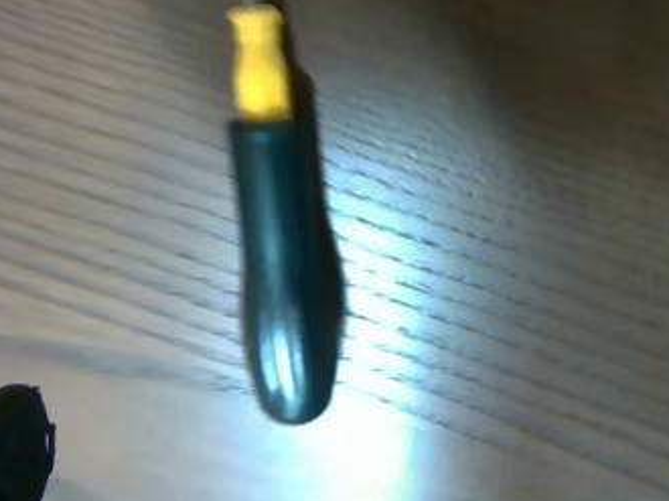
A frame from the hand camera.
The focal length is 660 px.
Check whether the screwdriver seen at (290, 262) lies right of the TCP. No
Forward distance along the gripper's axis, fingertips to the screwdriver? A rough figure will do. Approximately 2 inches
